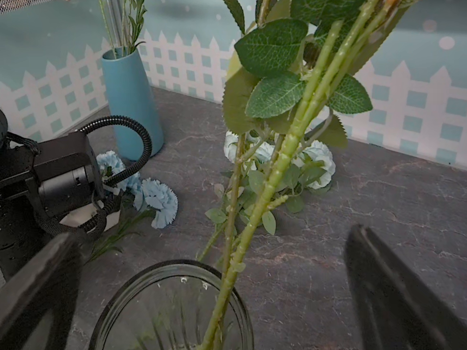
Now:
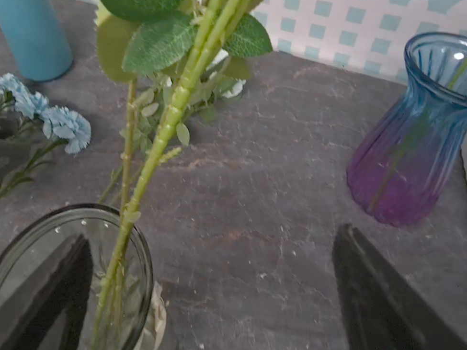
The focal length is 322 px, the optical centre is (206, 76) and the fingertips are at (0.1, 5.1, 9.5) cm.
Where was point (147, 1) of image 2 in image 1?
[268, 60]
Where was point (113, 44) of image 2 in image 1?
[234, 99]
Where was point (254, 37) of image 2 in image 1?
[354, 95]
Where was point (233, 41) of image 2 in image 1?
[336, 99]
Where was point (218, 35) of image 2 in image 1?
[324, 89]
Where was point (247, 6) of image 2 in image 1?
[348, 68]
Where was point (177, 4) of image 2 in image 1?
[289, 64]
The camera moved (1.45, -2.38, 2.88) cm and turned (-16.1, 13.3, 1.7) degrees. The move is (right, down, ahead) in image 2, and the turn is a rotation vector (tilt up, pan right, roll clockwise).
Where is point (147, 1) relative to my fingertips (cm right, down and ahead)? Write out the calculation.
In image 1: (268, 60)
Lens distortion: small
Corrected for the turn = (268, 60) rotated by (16.1, -13.3, -1.7) degrees = (191, -35)
Parallax in x = 191 - 147 = 44 px
Pixels from centre = 191 - 206 = -15 px
Depth = (focal length * move right - pixels from centre * move ahead) / parallax = (322 * 1.45 - (-15) * 2.88) / 44 = (466.9 - (-43.2)) / 44 = 510.1 / 44 = 11.6 cm
Right of the camera ≈ -2.1 cm
Down from the camera ≈ -2.5 cm
From the fingertips = (right, down, depth) - fingertips = (-2.1, -2.5, 11.6) - (0.1, 5.1, 9.5) = (-2.2, -7.6, 2.1) cm
If I closed now, would that point be between the fingertips? no
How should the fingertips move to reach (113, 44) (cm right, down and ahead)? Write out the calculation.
In image 1: (234, 99)
Lens distortion: small
Corrected for the turn = (234, 99) rotated by (16.1, -13.3, -1.7) degrees = (157, 7)
Parallax in x = 157 - 113 = 44 px
Pixels from centre = 157 - 206 = -49 px
Depth = (focal length * move right - pixels from centre * move ahead) / parallax = (322 * 1.45 - (-49) * 2.88) / 44 = (466.9 - (-141.12)) / 44 = 608.02 / 44 = 13.8 cm
Right of the camera = (x - centre x) * depth / focal length = (113 - 206) * 13.8 / 322 = -4.0 cm
Down from the camera = (y - centre y) * depth / focal length = (44 - 76) * 13.8 / 322 = -1.4 cm
From the fingertips = (right, down, depth) - fingertips = (-4.0, -1.4, 13.8) - (0.1, 5.1, 9.5) = (-4.1, -6.5, 4.3) cm
If I closed now, would that point be between the fingertips? no
